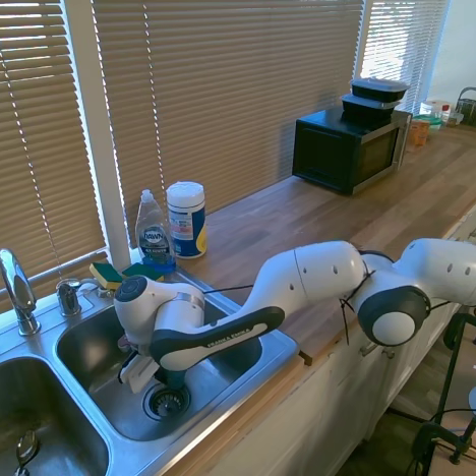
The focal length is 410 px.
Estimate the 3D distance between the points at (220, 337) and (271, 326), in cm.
9.3
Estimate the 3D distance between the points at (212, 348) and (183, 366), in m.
0.07
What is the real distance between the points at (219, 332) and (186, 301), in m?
0.11
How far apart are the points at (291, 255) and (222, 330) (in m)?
0.18
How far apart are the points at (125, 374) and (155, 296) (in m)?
0.20
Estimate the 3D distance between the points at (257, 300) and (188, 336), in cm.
14.0
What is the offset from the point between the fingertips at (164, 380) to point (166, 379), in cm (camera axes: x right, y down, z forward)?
0.7, -0.8, -1.5
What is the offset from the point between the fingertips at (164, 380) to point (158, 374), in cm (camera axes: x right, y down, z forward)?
-0.7, -3.4, -5.5
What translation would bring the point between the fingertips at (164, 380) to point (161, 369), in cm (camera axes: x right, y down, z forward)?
-0.1, -4.5, -5.0
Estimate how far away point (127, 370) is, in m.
0.87
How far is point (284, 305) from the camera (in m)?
0.73
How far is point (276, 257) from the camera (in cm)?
77.1
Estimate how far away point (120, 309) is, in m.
0.80
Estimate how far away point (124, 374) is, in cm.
86.6
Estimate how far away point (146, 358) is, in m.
0.90
